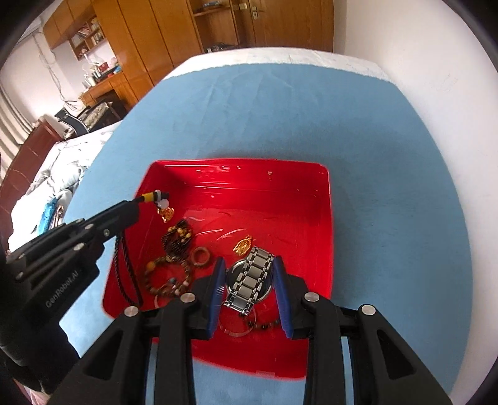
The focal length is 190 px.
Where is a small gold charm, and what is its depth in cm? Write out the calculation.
Pixel: (244, 245)
Endpoints: (236, 254), (252, 238)
Apparent size = sqrt((252 - 236)^2 + (254 - 238)^2) = 23 px
True size ≈ 2.9 cm
Distance from the camera = focal length * true size / apparent size = 190 * 2.9 / 23 = 24.0 cm
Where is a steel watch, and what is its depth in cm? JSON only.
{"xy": [251, 280], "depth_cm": 10.3}
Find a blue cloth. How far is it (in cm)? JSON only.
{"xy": [389, 156], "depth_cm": 28.3}
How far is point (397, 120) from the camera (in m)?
0.335
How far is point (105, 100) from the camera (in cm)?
151.5
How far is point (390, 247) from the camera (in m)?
0.212
